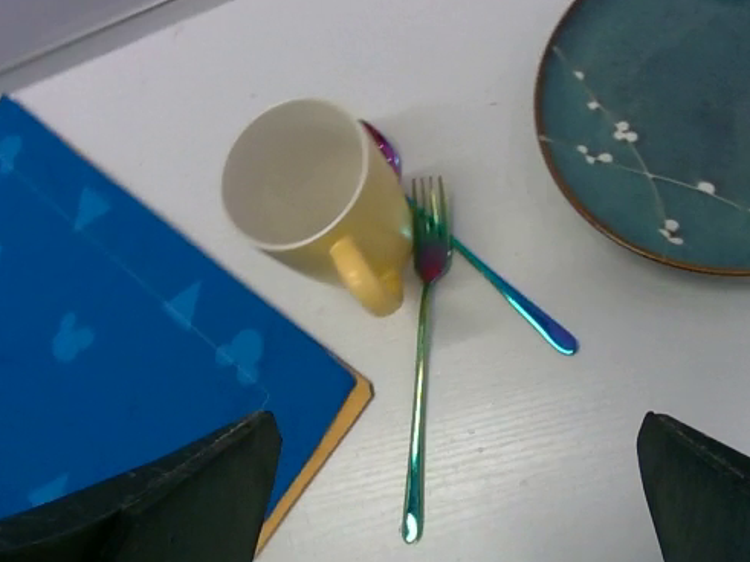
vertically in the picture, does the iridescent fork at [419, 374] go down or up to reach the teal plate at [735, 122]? up
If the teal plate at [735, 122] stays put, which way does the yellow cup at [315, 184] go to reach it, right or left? right
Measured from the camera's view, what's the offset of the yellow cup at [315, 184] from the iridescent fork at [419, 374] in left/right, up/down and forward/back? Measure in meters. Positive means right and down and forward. [-0.056, -0.106, -0.020]
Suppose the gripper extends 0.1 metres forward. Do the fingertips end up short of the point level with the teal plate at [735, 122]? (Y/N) Y
